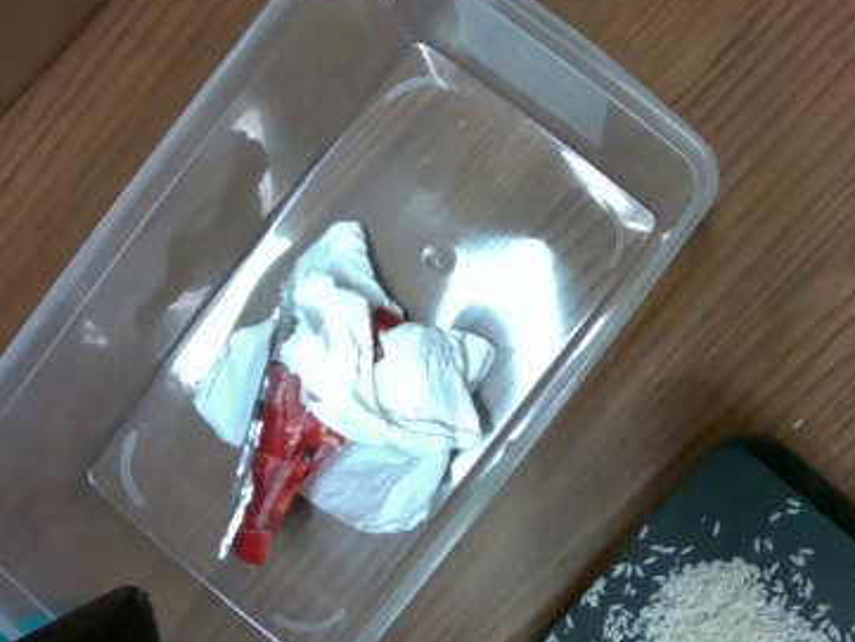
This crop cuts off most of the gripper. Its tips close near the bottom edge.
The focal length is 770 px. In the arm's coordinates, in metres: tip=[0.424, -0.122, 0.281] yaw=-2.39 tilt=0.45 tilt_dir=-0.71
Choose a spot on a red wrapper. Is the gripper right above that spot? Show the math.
Red wrapper: pixel (278, 453)
Spot straight below the gripper: (557, 432)
Error right in the image ~ -0.131 m
Error up in the image ~ -0.009 m
Image right, in the arm's axes = (cos(yaw), sin(yaw)) = (cos(-2.39), sin(-2.39)) = (-0.731, -0.683)
Image up, in the arm's axes = (-sin(yaw), cos(yaw)) = (0.683, -0.731)
Move = error right * image right + error up * image up = -0.131 * (-0.731, -0.683) + (-0.009) * (0.683, -0.731) = (0.090, 0.096) m
Target = tip + move = (0.424, -0.122) + (0.090, 0.096) = (0.514, -0.026) m
Length of the move = sqrt(0.090**2 + 0.096**2) = 0.132 m
Lined up (within 0.02 m)? 0.132 >= 0.02, so no
